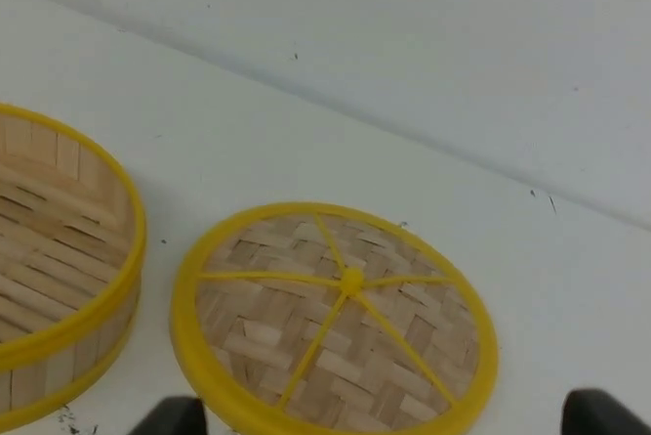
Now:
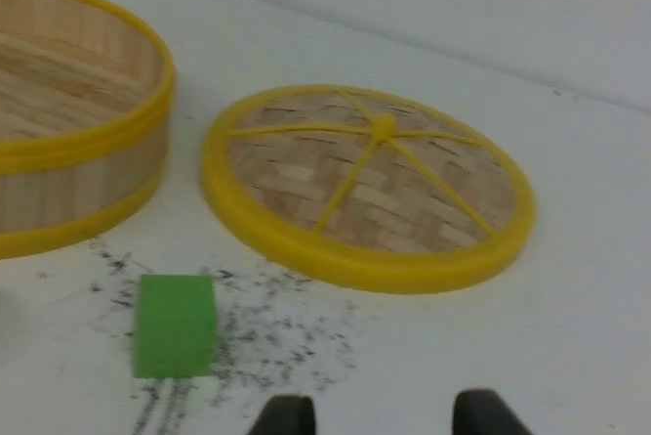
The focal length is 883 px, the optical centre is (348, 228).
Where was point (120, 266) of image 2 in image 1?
out of view
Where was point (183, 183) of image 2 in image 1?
[153, 327]
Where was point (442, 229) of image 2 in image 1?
[404, 399]
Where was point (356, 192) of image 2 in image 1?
[321, 359]
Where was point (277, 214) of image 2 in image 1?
[244, 384]
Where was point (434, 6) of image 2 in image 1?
[416, 96]
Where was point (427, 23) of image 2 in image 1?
[409, 111]
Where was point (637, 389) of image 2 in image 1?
out of view
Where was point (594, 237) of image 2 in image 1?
[551, 386]
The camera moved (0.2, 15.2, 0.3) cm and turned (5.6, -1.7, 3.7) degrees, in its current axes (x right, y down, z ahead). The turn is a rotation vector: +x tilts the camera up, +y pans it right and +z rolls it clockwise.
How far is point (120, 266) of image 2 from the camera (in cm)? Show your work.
Match in image 1: out of view, so can't triangulate
Depth ≈ 46.8 cm
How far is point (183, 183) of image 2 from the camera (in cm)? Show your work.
Match in image 1: (153, 327)
Lens distortion: small
With the camera's turn undone = (153, 327) rotated by (-5.6, 1.7, -3.7) degrees = (187, 426)
Parallax in y = 426 − 183 = 243 px
Pixels from centre = 426 − 228 = 198 px
Depth = (focal length × move down − pixels from centre × move ahead) ÷ parallax = (883 × 15.2 − 198 × 0.3) ÷ 243 = (13421.6 − 59.4) ÷ 243 = 13362.2 ÷ 243 = 55.0 cm
